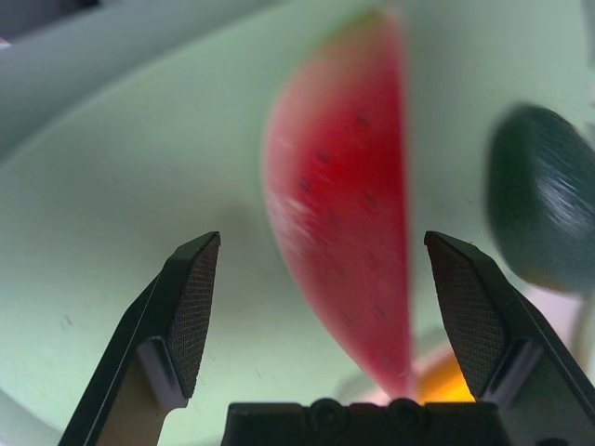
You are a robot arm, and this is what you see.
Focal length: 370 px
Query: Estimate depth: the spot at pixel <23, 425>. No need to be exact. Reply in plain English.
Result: Roughly 161 mm from the viewpoint.
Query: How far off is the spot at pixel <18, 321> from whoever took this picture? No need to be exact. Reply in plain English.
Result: Estimated at 145 mm.
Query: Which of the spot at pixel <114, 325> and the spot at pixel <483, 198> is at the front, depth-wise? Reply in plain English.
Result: Closer: the spot at pixel <114, 325>
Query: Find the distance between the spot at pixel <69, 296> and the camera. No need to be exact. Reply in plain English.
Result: The depth is 147 mm.
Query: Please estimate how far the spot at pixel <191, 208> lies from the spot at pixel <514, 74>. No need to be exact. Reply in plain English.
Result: It comes to 156 mm.
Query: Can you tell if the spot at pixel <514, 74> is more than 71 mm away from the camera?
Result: Yep.
